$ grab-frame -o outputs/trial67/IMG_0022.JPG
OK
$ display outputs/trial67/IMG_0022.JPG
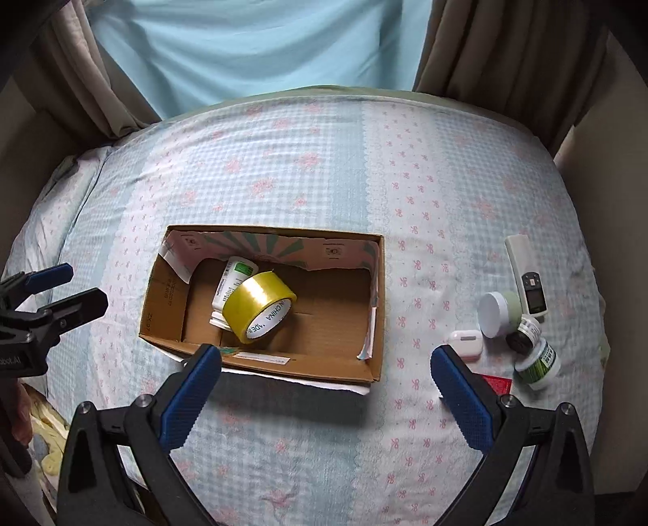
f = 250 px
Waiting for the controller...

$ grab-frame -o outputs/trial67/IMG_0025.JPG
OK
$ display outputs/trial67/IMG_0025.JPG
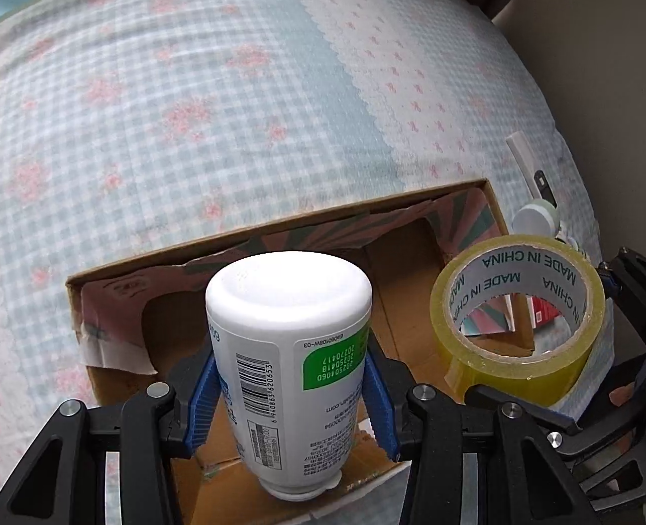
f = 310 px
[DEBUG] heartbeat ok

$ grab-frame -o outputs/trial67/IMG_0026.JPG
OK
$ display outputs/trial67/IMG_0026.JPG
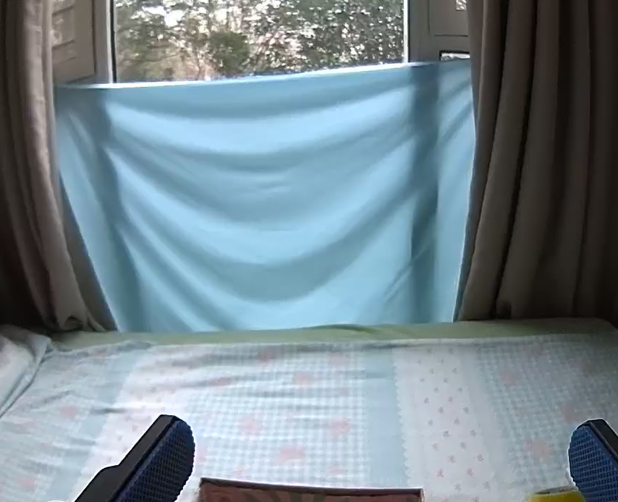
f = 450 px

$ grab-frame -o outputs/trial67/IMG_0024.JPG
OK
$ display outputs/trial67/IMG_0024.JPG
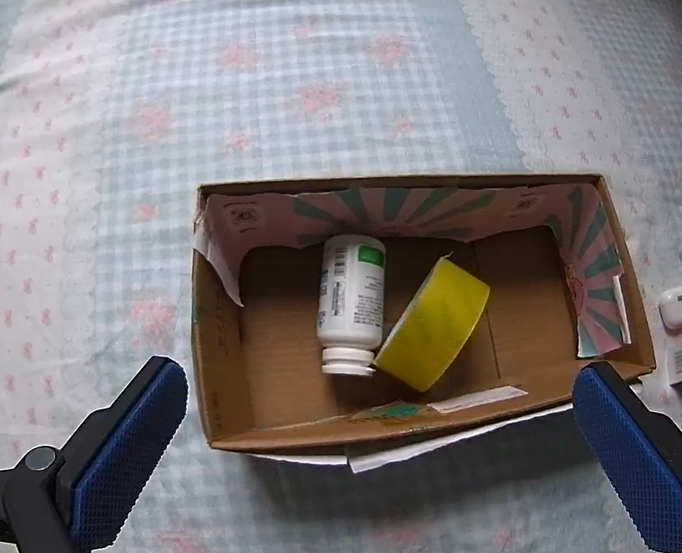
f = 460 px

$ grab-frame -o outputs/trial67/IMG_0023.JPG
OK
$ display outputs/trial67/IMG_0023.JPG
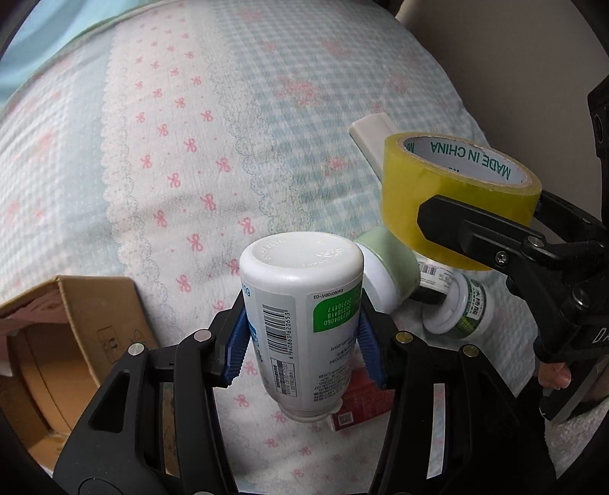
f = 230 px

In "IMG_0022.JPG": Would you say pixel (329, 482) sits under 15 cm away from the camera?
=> No
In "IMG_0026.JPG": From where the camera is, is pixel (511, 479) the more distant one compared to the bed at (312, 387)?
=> No
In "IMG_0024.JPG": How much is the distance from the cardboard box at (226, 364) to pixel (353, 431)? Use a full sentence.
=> From the cardboard box at (226, 364) to pixel (353, 431) it is 10.1 cm.
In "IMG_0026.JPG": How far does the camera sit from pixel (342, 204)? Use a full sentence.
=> Relative to the camera, pixel (342, 204) sits at a depth of 120.3 cm.
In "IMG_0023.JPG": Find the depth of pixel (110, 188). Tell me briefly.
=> In camera coordinates, pixel (110, 188) has a depth of 16.7 cm.
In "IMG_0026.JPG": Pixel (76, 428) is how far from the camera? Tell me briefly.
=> Measured from the camera, pixel (76, 428) is 81.0 cm away.
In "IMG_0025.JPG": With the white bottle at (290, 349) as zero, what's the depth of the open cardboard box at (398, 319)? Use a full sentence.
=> From the camera, the open cardboard box at (398, 319) is more distant than the white bottle at (290, 349) by 21.8 cm.
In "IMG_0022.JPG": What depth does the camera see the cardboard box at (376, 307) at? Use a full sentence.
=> The estimated depth of the cardboard box at (376, 307) from the camera is 27.2 cm.
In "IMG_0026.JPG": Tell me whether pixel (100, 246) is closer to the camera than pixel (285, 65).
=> No
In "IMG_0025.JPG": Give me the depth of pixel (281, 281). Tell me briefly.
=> The distance from the camera to pixel (281, 281) is 8.9 cm.
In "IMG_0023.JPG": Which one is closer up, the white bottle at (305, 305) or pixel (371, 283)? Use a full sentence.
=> The white bottle at (305, 305) and pixel (371, 283) differ in depth, and the closer of them is the white bottle at (305, 305).
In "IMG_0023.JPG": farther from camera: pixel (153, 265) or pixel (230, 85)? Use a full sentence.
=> Ranking pixel (153, 265) and pixel (230, 85) by depth, the farther comes out as pixel (230, 85).
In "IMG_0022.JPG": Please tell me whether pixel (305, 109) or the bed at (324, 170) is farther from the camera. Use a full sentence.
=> When pixel (305, 109) and the bed at (324, 170) are compared by camera distance, the farther is pixel (305, 109).
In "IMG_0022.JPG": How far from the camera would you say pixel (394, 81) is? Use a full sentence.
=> The estimated depth of pixel (394, 81) from the camera is 68.1 cm.
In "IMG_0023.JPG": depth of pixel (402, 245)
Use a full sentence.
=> As far as I can tell, pixel (402, 245) is 16.8 cm from the camera.
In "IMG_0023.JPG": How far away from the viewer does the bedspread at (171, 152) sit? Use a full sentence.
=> Seen from the camera, the bedspread at (171, 152) lies at a depth of 18.9 cm.
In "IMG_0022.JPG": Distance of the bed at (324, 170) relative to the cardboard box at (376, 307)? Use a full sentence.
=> Going straight from the cardboard box at (376, 307) to the bed at (324, 170) covers 30.3 cm.
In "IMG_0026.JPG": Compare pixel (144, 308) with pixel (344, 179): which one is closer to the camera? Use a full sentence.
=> Between pixel (144, 308) and pixel (344, 179), the lens is nearest to pixel (344, 179).
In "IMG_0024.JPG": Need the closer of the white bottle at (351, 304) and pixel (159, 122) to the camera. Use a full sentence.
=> Between the white bottle at (351, 304) and pixel (159, 122), the one closer to the camera is the white bottle at (351, 304).
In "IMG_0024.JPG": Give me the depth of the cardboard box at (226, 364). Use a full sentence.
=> The z-distance from the camera to the cardboard box at (226, 364) is 31.2 cm.
